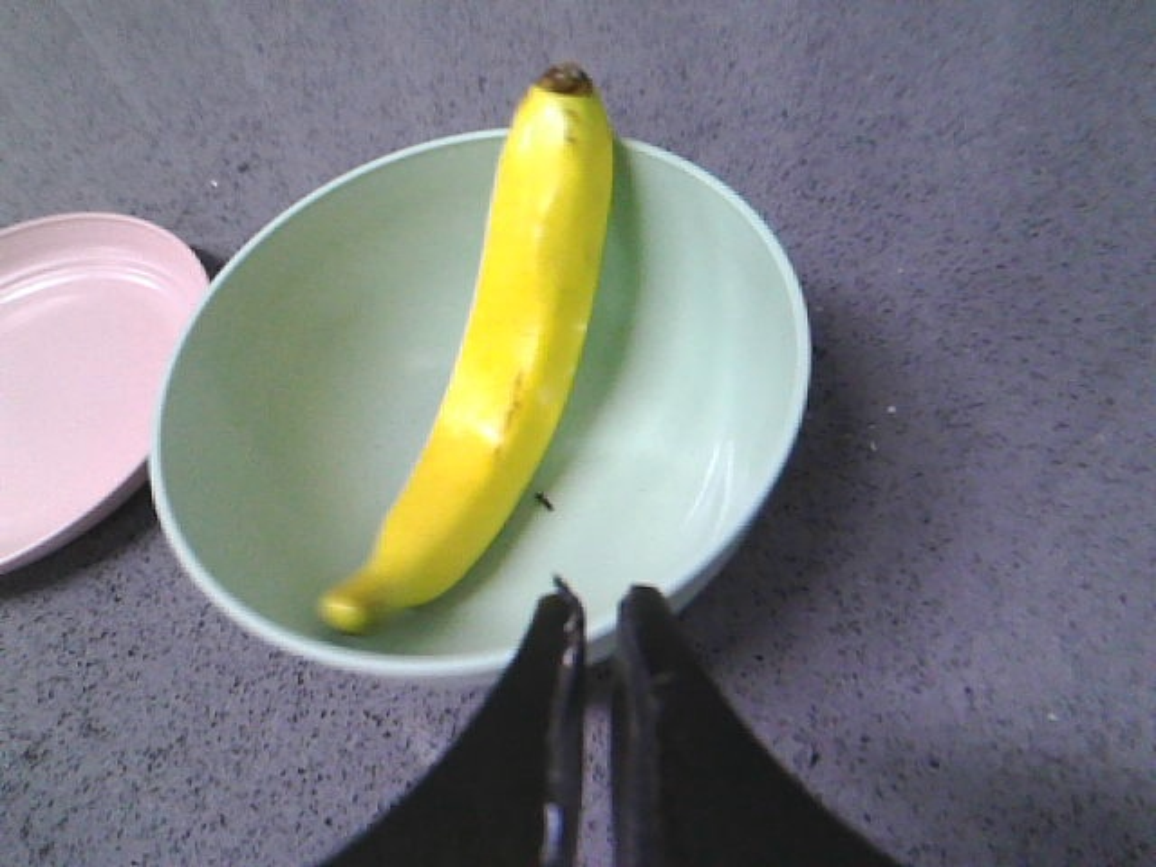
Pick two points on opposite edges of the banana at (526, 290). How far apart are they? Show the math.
Physical span ~ 17.8 cm
Edge pixels: (400, 607), (602, 103)
Span in the image = sqrt((602 - 400)**2 + (607 - 103)**2) = 543 px
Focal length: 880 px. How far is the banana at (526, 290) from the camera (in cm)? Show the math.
Depth = focal length * physical span / span in the image = 880 * 17.8 / 543 = 28.8 cm
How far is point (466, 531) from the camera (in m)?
0.297
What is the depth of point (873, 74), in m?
0.454
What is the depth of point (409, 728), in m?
0.300
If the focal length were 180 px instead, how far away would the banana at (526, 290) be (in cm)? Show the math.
Depth = focal length * physical span / span in the image = 180 * 17.8 / 543 = 5.9 cm
